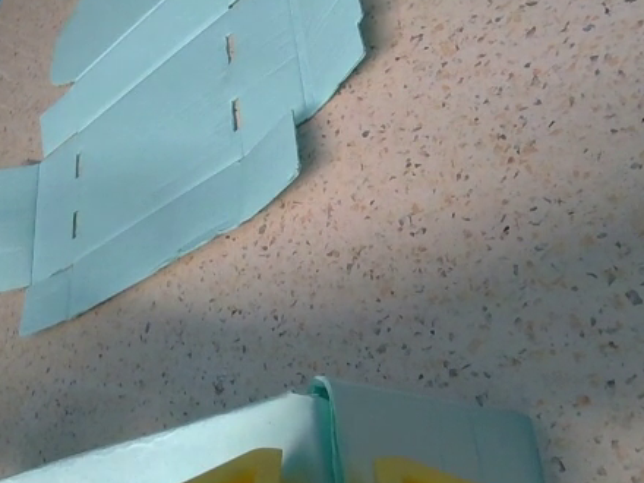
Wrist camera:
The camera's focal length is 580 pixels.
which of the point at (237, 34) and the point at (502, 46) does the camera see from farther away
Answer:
The point at (237, 34).
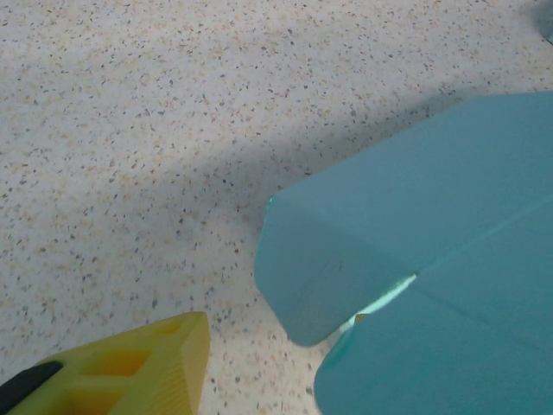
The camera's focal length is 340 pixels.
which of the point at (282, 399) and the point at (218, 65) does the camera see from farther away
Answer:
The point at (218, 65).
